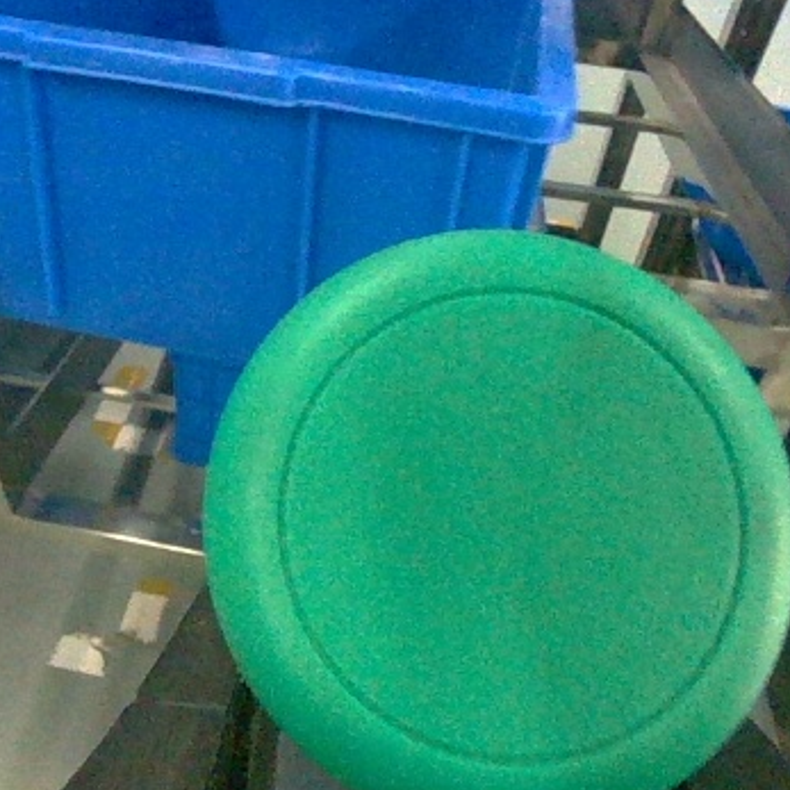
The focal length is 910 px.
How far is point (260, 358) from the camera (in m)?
0.065
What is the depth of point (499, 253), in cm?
6.4
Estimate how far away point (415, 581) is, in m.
0.064
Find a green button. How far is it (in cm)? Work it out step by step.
Pixel: (499, 529)
Opposite edges: (217, 437), (785, 626)
Size in pixels = √((785 - 217)² + (626 - 437)²) = 599 px
True size ≈ 4.1 cm
Distance from the camera = focal length × true size / size in pixels = 910 × 4.1 / 599 = 6.2 cm
